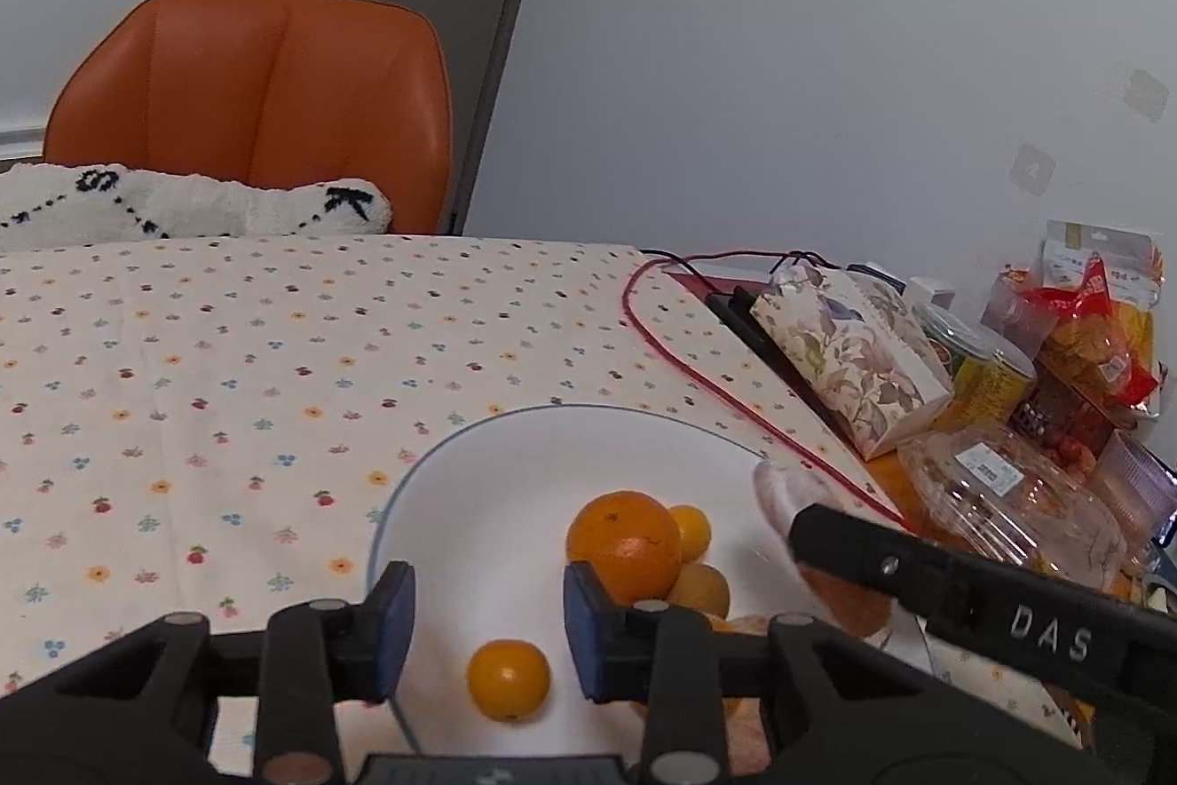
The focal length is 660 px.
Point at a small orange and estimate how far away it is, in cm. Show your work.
Location: (508, 680)
Opposite edges: (465, 681), (552, 681)
Apparent span = 552 - 465 = 87 px
True span ~ 2.5 cm
Depth = focal length * true span / apparent span = 660 * 2.5 / 87 = 19.0 cm
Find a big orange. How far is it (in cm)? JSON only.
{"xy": [623, 544], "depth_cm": 21.7}
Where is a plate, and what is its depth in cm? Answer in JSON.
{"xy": [413, 489], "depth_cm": 21.3}
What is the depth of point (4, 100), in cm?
107.9
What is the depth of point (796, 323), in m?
0.413
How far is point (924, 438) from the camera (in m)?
0.341
